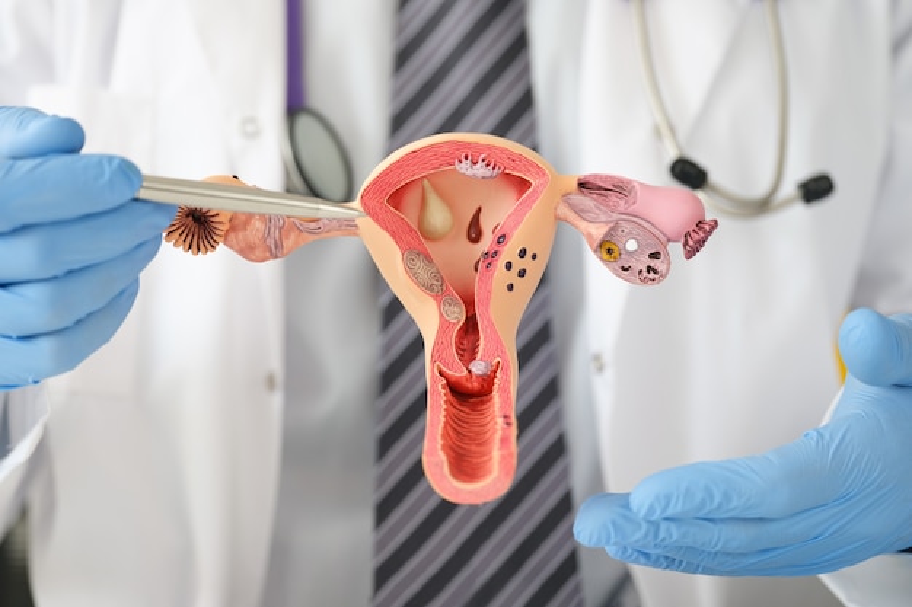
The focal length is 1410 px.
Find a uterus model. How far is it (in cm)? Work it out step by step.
Position in the image: (471, 270)
Edge pixels: (174, 243), (702, 243)
Size in the image = 702 − 174 = 528 px
Real size ≈ 17.0 cm
Distance = focal length × real size / size in the image = 1410 × 17.0 / 528 = 45.4 cm
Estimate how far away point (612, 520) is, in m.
0.464
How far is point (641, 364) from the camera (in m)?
0.581
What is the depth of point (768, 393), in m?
0.594
